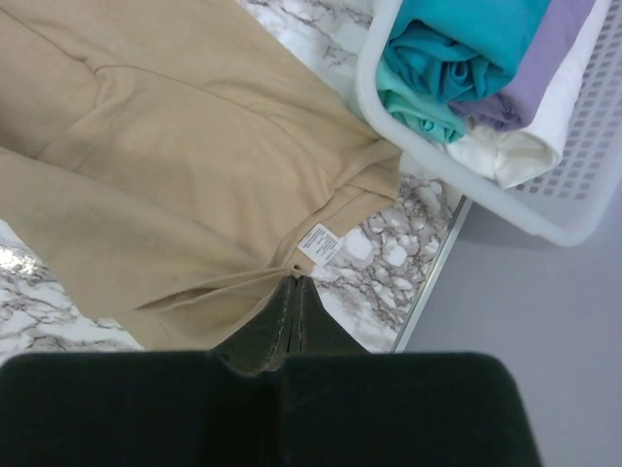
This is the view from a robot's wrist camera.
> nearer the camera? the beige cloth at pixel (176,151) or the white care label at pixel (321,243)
the beige cloth
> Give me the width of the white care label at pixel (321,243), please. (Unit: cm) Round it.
around 3 centimeters
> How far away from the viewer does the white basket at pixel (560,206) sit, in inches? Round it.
around 14 inches
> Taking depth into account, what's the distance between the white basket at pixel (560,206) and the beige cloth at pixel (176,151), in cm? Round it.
around 34 centimeters
